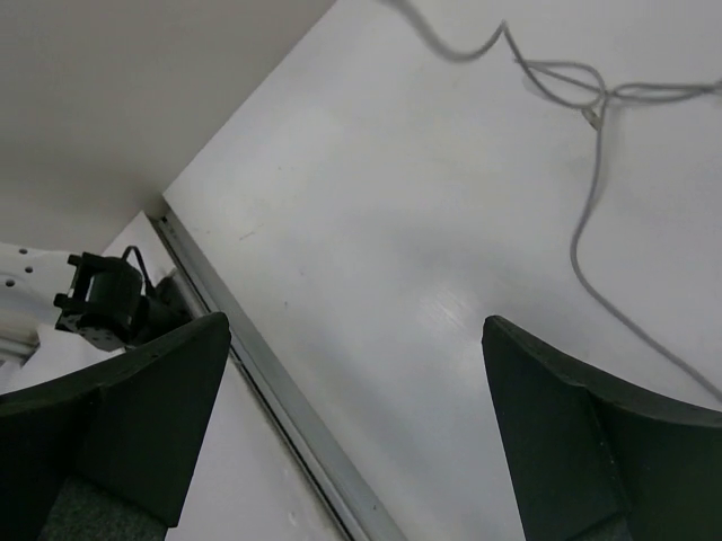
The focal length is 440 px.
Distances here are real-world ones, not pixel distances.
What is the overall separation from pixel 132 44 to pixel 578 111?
0.608 metres

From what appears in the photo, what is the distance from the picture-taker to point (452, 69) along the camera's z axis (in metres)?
0.542

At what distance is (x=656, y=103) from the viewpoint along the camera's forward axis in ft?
1.289

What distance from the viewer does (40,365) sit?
2.278 ft

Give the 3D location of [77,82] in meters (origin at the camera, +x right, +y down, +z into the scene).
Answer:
(-0.415, -0.261, 0.618)

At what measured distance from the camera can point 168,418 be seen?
106 millimetres

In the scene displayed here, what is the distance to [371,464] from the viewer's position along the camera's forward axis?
372 mm

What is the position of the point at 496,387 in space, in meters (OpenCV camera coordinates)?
(0.038, 0.036, 0.134)

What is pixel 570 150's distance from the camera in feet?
1.357

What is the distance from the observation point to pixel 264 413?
442mm

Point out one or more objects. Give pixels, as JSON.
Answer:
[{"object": "dangling cable", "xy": [574, 250]}]

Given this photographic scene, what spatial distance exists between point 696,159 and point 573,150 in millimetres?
96

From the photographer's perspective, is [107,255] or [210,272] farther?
[107,255]

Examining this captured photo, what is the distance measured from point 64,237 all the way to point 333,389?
22.03 inches

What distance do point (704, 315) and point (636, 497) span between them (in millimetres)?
310

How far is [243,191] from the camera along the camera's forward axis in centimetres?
64.4

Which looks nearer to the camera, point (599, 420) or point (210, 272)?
point (599, 420)

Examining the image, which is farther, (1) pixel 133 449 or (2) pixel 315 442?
(2) pixel 315 442
